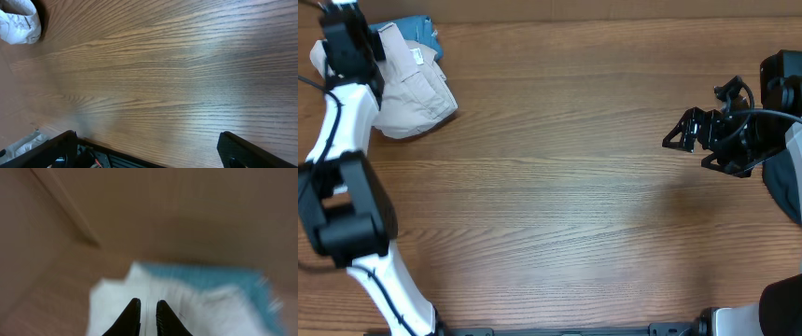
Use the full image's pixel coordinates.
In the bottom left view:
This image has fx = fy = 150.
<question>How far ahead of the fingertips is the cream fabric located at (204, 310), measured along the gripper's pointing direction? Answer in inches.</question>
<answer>roughly 3.9 in</answer>
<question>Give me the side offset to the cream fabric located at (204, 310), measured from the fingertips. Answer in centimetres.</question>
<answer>right by 8.6 cm</answer>
